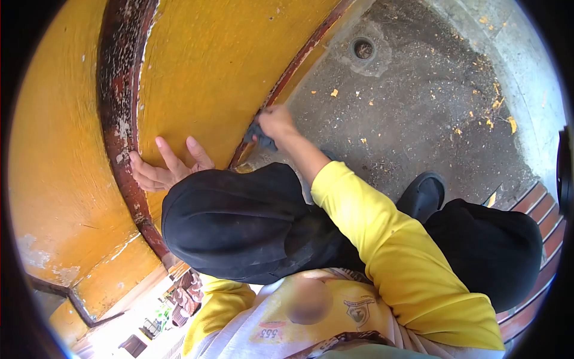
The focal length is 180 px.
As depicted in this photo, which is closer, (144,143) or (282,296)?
(144,143)

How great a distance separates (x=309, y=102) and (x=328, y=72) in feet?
0.300

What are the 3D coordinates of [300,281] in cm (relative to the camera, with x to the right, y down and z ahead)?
(1.6, 16.8, 25.0)

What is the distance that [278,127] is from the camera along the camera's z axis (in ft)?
1.120

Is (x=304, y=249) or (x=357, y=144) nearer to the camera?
(x=304, y=249)

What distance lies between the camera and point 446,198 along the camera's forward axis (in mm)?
350

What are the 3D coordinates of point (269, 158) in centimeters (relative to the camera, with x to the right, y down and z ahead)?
(-6.6, -4.8, 59.4)

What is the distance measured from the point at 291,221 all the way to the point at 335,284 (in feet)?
0.394

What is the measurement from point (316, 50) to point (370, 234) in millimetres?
355

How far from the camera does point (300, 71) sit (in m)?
0.351

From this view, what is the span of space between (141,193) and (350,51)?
53.4cm

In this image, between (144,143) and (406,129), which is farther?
(406,129)

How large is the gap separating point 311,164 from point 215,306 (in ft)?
0.999

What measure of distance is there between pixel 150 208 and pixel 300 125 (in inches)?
16.50

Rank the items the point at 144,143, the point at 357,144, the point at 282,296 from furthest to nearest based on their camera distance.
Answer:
the point at 357,144 → the point at 282,296 → the point at 144,143

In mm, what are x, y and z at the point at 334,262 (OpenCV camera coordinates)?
(82, 164, 302)

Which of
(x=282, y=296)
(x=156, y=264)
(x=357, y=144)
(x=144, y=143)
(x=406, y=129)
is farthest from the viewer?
(x=357, y=144)

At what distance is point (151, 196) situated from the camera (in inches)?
10.56

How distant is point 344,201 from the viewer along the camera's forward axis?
0.269 metres

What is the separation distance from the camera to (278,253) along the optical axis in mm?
186

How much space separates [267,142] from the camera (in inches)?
14.94

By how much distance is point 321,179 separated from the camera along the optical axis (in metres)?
0.297

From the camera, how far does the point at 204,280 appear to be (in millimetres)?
310
